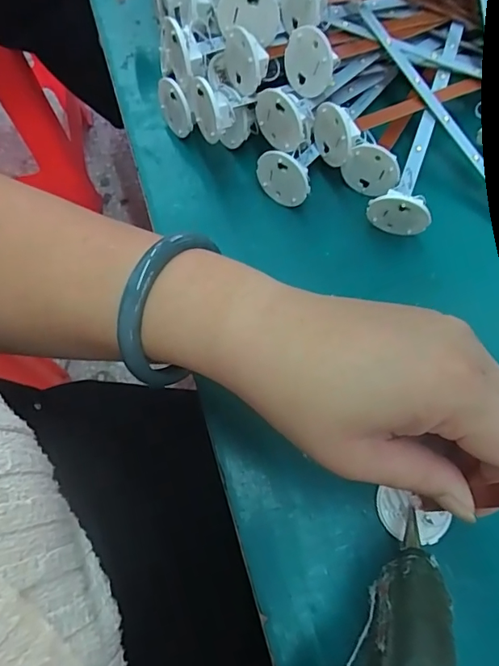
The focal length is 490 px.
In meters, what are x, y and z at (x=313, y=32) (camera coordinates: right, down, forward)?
(0.038, -0.180, 0.293)

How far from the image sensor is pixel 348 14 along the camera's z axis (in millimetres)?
346

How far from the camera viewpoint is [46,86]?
1248 millimetres

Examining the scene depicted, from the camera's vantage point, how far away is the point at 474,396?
165mm

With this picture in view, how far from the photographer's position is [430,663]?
0.560 feet

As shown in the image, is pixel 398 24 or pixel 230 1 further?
pixel 398 24

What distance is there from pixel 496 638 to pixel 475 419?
5.89 inches

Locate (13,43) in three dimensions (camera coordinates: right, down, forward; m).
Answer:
(-0.396, -0.486, 0.819)

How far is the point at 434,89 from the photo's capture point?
0.341 m

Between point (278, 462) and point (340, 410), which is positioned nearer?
point (340, 410)

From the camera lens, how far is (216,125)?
0.300 meters

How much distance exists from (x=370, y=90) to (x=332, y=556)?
1.030 feet

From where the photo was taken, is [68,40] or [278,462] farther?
[68,40]

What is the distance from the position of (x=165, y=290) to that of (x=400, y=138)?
22.4 centimetres

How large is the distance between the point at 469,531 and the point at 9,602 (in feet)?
0.725

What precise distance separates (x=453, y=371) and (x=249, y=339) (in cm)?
7.3

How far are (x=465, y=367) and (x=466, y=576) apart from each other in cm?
14.7

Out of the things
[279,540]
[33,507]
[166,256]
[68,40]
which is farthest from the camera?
[68,40]

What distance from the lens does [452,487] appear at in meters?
0.198

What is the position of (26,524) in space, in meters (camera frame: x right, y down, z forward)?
(-0.074, 0.063, 0.161)

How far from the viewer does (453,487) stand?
0.649 ft

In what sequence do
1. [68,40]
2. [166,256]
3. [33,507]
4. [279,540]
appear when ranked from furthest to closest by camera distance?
[68,40] > [279,540] > [166,256] > [33,507]

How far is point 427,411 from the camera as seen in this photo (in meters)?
0.165
